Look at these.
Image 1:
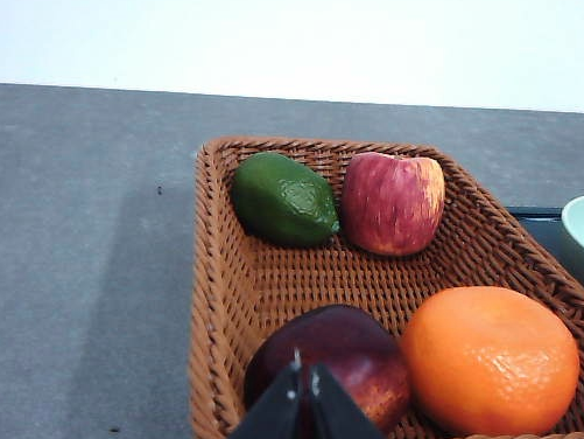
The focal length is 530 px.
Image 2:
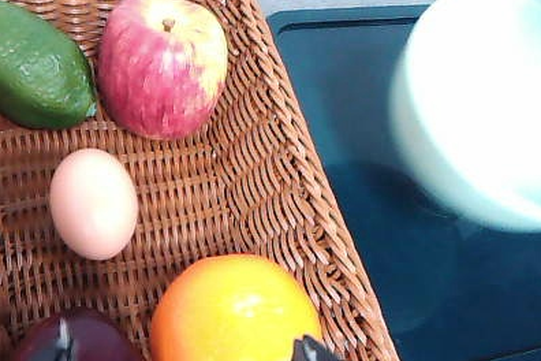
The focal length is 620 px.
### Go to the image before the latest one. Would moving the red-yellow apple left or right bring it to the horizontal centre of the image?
Left.

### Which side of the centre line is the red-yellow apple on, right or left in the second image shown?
Left.

